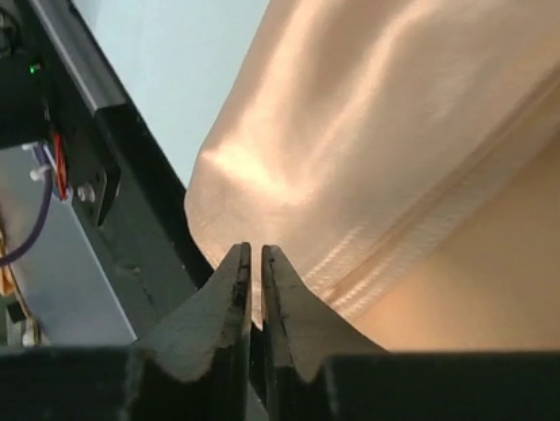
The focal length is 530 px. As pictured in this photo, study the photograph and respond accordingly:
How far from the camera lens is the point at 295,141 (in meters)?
0.187

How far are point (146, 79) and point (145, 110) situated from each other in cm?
1.9

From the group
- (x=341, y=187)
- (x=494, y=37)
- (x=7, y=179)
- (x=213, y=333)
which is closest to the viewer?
(x=213, y=333)

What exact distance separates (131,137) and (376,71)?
0.643 feet

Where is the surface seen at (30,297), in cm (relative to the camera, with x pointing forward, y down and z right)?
(68.1, 11.2, -32.7)

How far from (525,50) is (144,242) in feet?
0.822

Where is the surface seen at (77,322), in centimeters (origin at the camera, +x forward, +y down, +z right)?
(51.8, 11.0, -20.1)

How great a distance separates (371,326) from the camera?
0.181 m

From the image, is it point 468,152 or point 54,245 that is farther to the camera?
point 54,245

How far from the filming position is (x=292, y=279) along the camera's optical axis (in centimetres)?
11.3

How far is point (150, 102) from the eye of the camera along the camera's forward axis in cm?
27.0

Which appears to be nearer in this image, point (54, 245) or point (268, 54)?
point (268, 54)

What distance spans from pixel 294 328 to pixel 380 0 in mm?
98

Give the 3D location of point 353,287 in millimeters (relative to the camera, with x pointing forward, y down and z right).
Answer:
(182, 25, 25)

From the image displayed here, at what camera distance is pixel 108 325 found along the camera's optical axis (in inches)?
17.10

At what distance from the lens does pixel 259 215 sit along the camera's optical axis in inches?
8.19

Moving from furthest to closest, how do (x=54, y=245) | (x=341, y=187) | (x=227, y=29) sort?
1. (x=54, y=245)
2. (x=227, y=29)
3. (x=341, y=187)

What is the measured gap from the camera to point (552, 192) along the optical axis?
12.2cm

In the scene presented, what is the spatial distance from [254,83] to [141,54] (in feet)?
0.320

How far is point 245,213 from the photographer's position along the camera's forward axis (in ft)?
0.695

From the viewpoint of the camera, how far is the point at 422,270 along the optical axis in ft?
0.518

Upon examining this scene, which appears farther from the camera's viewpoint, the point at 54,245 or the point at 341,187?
the point at 54,245

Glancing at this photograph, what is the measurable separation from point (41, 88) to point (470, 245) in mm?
312
